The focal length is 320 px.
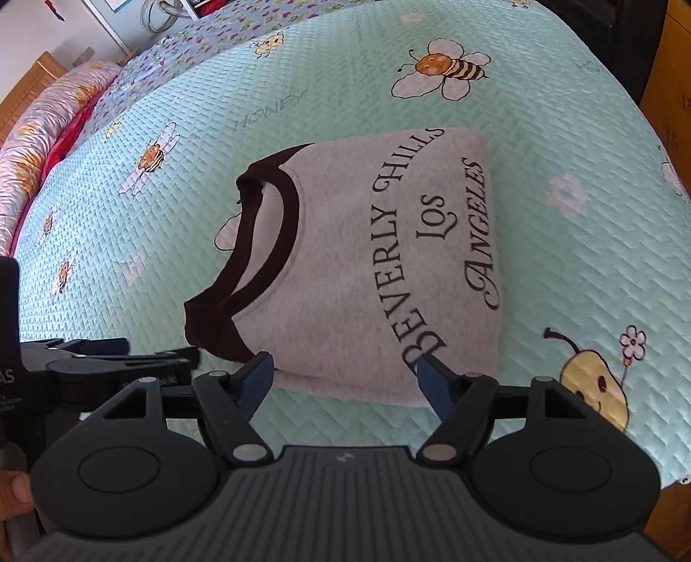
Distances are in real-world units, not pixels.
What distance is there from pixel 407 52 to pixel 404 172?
0.346 metres

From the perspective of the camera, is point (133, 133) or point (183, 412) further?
point (133, 133)

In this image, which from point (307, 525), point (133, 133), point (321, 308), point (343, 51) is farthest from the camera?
point (133, 133)

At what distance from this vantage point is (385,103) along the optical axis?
409mm

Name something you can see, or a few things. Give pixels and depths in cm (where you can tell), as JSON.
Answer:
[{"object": "dark brown collar", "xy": [281, 234], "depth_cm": 31.3}, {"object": "floral pillow", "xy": [43, 130]}, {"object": "mint quilted bedspread", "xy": [562, 130], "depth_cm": 30.6}, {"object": "grey sweatshirt", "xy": [354, 242], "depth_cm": 27.4}]

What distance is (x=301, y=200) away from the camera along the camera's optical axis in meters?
0.323

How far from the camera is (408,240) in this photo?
0.837ft

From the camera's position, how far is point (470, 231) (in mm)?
240

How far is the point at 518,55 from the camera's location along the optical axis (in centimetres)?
37.1

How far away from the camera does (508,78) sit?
0.359 meters

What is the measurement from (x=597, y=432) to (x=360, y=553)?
0.059 meters

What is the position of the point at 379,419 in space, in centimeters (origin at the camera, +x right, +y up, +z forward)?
(2.7, -11.8, 26.4)

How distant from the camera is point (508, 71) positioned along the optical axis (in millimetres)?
364

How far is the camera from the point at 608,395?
202 millimetres

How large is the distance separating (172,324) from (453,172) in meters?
0.371

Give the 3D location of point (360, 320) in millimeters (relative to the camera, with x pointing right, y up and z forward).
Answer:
(9, -28, 246)

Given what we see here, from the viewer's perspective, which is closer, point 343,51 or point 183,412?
point 183,412

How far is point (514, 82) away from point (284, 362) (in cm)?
46.6
